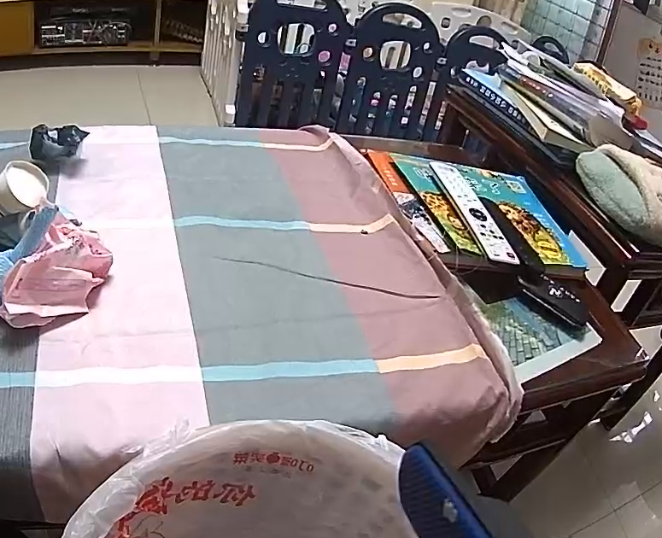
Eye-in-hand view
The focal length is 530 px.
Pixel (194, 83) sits 221.3 centimetres from the camera.
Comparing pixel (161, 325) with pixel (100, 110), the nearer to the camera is pixel (161, 325).
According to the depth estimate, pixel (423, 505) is 10.4 centimetres from the camera.
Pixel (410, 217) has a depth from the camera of 64.2 centimetres.
